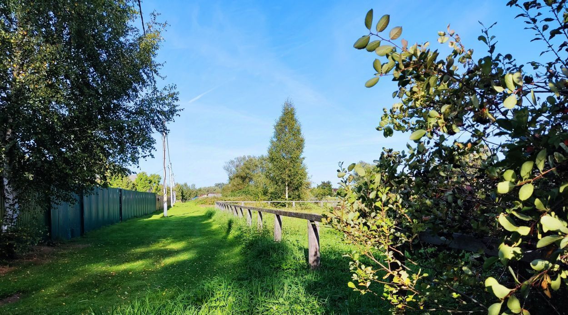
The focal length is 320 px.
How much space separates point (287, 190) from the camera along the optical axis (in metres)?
29.5

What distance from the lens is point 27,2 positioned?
704 centimetres

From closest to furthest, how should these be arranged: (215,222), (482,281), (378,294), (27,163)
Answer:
(482,281) → (378,294) → (27,163) → (215,222)

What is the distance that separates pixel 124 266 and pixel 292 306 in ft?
16.0

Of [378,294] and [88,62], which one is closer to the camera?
[378,294]

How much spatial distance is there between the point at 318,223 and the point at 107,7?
8301mm

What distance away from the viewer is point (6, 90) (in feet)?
22.3

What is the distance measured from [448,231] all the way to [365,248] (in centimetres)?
48

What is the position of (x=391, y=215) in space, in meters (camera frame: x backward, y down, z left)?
(-2.03, 0.37, -0.67)

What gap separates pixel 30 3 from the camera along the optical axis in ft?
23.0

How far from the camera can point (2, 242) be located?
21.7 feet

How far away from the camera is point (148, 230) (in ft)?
44.9

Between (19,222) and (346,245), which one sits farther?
(19,222)

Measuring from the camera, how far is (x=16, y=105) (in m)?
6.45

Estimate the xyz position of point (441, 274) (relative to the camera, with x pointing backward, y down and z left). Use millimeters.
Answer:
(-1609, 584, -788)

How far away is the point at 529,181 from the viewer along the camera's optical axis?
0.95 meters

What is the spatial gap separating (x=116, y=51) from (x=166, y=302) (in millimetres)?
7909

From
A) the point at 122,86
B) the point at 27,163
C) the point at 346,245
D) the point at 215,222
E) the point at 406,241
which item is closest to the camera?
the point at 406,241

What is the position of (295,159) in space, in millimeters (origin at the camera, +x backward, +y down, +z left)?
(-29594, 229, -1022)

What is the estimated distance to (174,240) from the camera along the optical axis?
10.6 m

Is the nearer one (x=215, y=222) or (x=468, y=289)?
(x=468, y=289)

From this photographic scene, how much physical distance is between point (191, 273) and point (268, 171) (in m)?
24.7

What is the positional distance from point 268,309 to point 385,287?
206cm
